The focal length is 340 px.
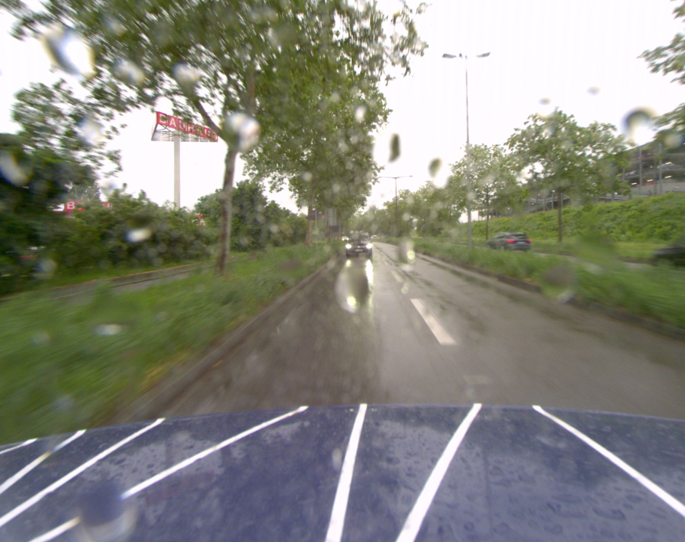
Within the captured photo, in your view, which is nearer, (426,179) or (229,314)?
(229,314)

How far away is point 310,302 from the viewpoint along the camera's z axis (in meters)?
8.55

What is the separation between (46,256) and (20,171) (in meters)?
4.99

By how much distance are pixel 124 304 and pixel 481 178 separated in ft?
116

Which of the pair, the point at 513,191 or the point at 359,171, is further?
the point at 513,191

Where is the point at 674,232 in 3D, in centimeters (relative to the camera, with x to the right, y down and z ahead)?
(2837, -322, 2672)

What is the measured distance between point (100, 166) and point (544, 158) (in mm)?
27013

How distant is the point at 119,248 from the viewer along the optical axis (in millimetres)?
15718

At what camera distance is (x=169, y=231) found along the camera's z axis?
1808 centimetres

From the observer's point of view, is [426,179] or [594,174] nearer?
[594,174]

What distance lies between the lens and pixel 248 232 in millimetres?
30966

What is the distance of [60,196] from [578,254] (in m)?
23.6

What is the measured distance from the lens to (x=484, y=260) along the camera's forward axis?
471 inches

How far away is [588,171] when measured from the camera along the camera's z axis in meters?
21.0

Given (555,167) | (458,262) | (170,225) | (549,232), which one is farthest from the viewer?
(549,232)

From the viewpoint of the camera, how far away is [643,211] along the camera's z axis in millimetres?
34737

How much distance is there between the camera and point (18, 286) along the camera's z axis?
10.2 m

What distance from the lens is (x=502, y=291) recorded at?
8952 millimetres

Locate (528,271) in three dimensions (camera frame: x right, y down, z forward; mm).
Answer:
(5247, -3, 9142)

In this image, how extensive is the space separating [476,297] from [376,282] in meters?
3.85

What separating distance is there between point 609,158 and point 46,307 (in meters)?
25.9

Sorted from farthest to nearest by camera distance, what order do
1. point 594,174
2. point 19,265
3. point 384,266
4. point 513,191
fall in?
1. point 513,191
2. point 594,174
3. point 384,266
4. point 19,265

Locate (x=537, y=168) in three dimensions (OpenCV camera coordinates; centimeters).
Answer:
(1556, -814, 2509)
